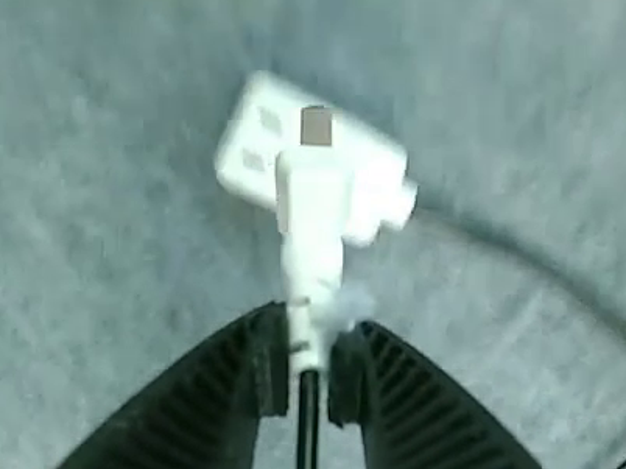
**Depth check: is the outlet socket at 253,155 in front of the spot at pixel 228,287 from the camera's point of view? Reply YES or NO.**
YES

**Camera-to-spot at pixel 541,345 range? No need to be exact. Don't use digits.**
nine inches

**Roughly how far is the spot at pixel 606,267 from the outlet socket at 253,155 in the actual scene? No need to be exact. Don't use digits.**
five inches

**how far away is the spot at pixel 24,401 from the camera in this shot
No need to be exact. Don't use digits.**
nine inches

**What is the depth value of the spot at pixel 606,267? No need to be exact. Don't use digits.**
nine inches

**How far into the scene is the spot at pixel 182,335, counting from the camera? No need to be exact. Don't use digits.**
nine inches

**Camera-to-spot at pixel 38,193 range? No need to be exact. Don't use digits.**
nine inches

